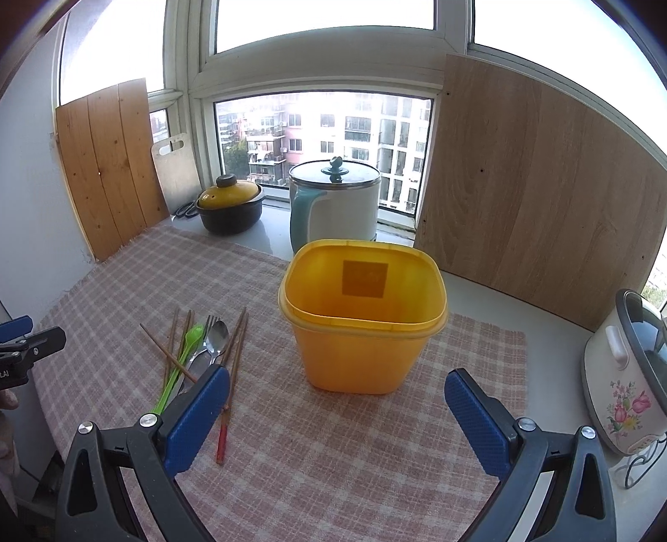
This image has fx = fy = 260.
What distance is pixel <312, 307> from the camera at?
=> Roughly 29.6 centimetres from the viewpoint.
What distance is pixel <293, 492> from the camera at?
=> Roughly 18.5 centimetres from the viewpoint.
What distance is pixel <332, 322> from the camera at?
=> Roughly 18.8 centimetres from the viewpoint.
